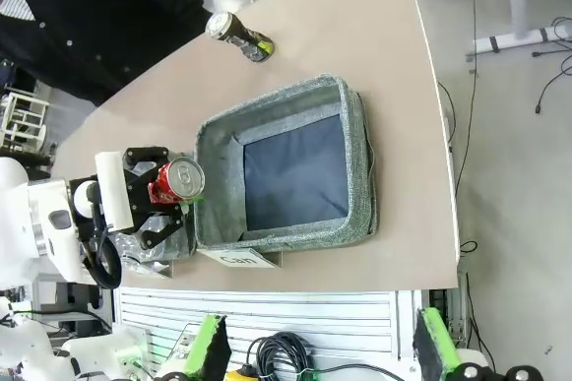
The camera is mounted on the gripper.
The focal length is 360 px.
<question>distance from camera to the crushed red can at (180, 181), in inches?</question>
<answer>15.9 inches</answer>
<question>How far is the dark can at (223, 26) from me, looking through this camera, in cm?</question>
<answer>52.2 centimetres</answer>
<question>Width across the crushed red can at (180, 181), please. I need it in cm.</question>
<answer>4.9 centimetres</answer>
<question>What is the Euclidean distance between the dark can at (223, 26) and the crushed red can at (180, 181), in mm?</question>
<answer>303 millimetres</answer>
